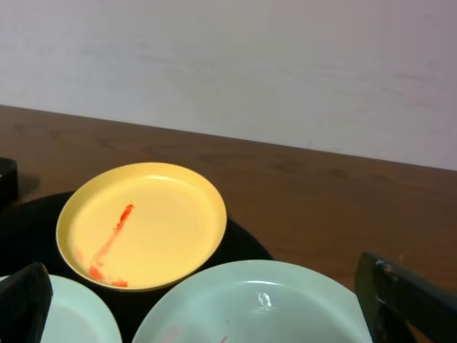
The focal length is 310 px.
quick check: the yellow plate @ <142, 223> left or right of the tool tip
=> left
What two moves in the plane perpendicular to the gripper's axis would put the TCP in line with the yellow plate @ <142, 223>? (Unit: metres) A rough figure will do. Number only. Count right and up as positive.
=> (-0.06, -0.13)
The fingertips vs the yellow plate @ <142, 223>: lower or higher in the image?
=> lower
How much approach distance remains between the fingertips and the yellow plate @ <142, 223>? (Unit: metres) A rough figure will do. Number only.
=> 0.22
